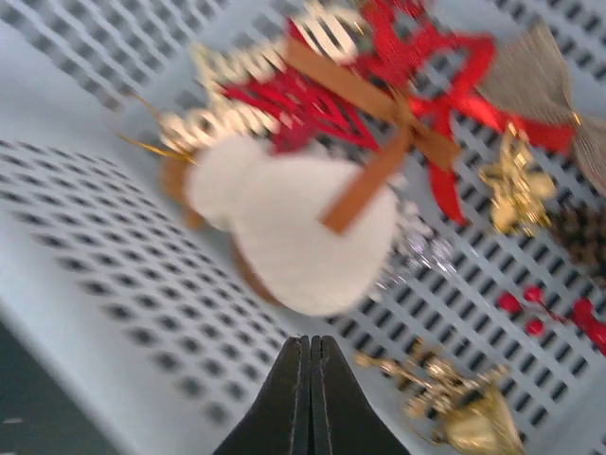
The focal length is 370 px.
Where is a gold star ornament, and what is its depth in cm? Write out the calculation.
Position in the image: (516, 185)
Endpoints: (504, 133), (532, 235)
Apparent span = sqrt((532 - 504)^2 + (235 - 133)^2) = 106 px
True span: about 5.6 cm
Distance = focal length * true span / apparent span = 370 * 5.6 / 106 = 19.5 cm
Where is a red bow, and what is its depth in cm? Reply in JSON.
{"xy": [462, 83], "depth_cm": 20.1}
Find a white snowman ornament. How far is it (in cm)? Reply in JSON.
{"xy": [298, 223], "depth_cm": 18.9}
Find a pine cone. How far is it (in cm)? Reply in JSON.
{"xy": [582, 232], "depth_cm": 18.8}
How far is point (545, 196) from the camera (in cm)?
19.2
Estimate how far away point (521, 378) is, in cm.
18.5
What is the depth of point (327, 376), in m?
0.070
